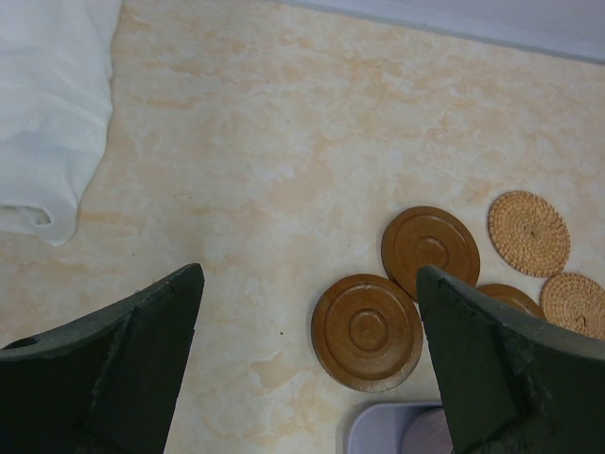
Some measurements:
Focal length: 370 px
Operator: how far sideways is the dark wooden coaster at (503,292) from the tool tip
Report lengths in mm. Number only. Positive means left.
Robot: -206
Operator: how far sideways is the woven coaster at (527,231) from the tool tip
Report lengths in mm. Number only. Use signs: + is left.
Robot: -257
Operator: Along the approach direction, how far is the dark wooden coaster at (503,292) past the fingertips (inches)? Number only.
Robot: 4.7
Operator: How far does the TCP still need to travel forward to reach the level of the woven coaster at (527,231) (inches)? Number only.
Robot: 7.7
